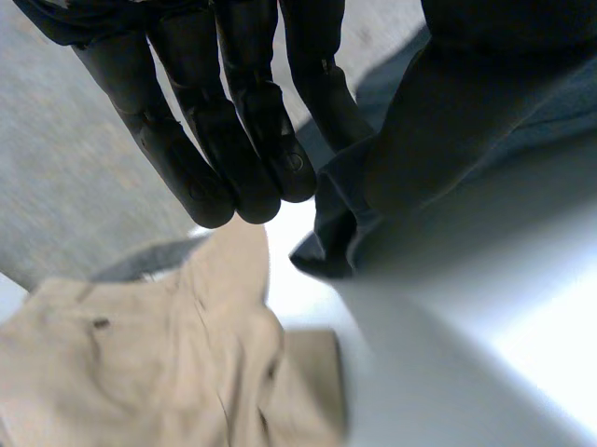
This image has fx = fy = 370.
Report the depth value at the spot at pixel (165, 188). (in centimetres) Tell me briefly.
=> The camera is 66.6 cm from the spot at pixel (165, 188).
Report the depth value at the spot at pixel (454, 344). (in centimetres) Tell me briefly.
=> 20.4 cm from the camera.
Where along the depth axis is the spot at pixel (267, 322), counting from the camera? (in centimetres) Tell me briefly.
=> The spot at pixel (267, 322) sits about 28.0 cm away.
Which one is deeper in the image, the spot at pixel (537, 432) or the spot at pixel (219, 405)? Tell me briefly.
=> The spot at pixel (219, 405) is more distant.
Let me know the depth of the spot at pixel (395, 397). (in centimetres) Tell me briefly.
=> I'd estimate 19.8 cm.
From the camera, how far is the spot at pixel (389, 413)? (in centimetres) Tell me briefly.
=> Estimated at 19.3 cm.
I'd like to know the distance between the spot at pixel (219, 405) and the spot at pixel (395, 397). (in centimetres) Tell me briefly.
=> Looks like 11.7 cm.
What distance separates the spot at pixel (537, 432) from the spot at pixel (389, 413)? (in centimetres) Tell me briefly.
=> ~6.7 cm
